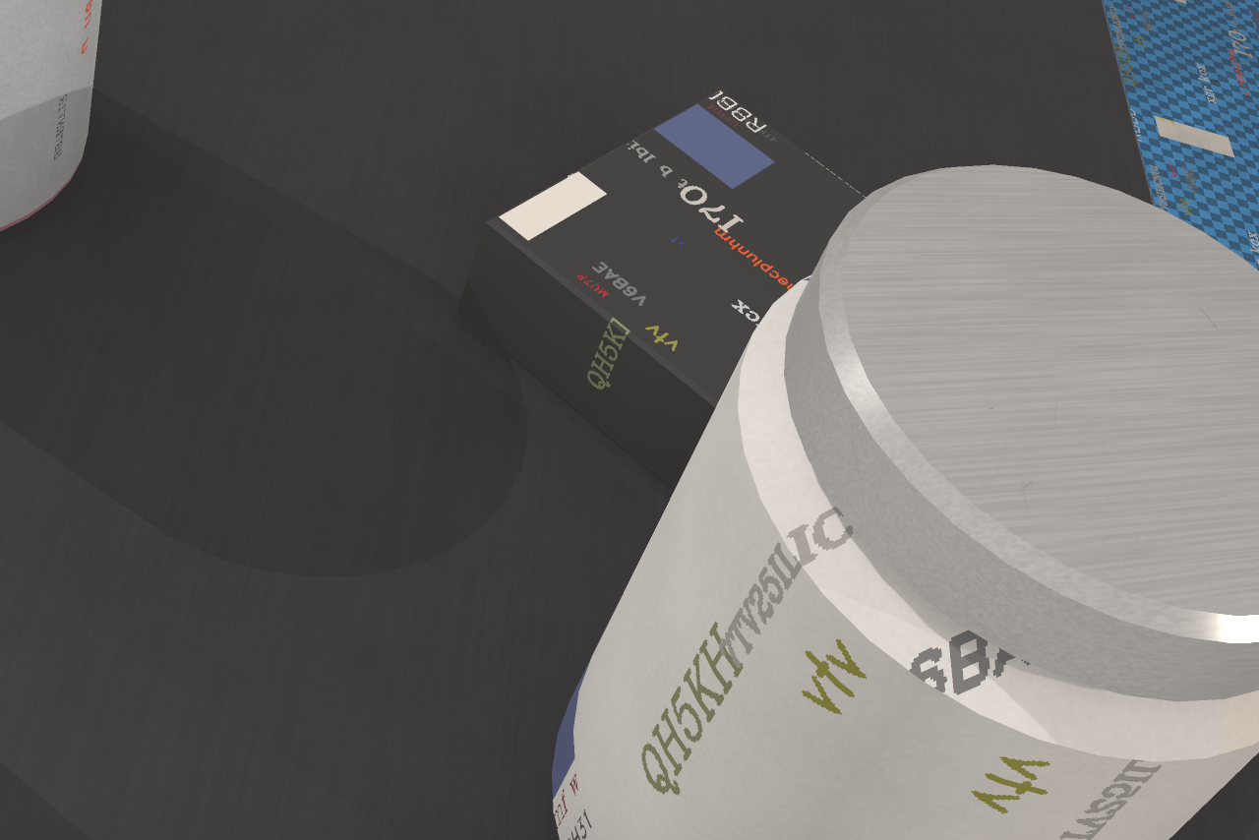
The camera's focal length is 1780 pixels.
### Distance of the spot at pixel column 808, row 765 from the lens in m?
Seen from the camera, the spot at pixel column 808, row 765 lies at a depth of 0.208 meters.

### From this vantage point, how far off is the spot at pixel column 997, row 159 in m?
From where the picture was taken, the spot at pixel column 997, row 159 is about 0.428 meters away.

### Give an estimate of the distance between the spot at pixel column 1018, row 670 and the spot at pixel column 997, row 159. Measure in m.
distance from the spot at pixel column 1018, row 670 to the spot at pixel column 997, row 159 is roughly 0.258 meters

### I'd like the distance from the camera to the spot at pixel column 807, row 809. Measure in m.
In this image, the depth of the spot at pixel column 807, row 809 is roughly 0.212 meters.

### I'd like to know the distance between the spot at pixel column 1115, row 465 and the spot at pixel column 808, row 765. Measure in m.
The distance of the spot at pixel column 1115, row 465 from the spot at pixel column 808, row 765 is about 0.050 meters.

### What is the distance between the spot at pixel column 1116, row 718 and the spot at pixel column 807, row 809, measured point to point in m?
The distance from the spot at pixel column 1116, row 718 to the spot at pixel column 807, row 809 is 0.040 meters.

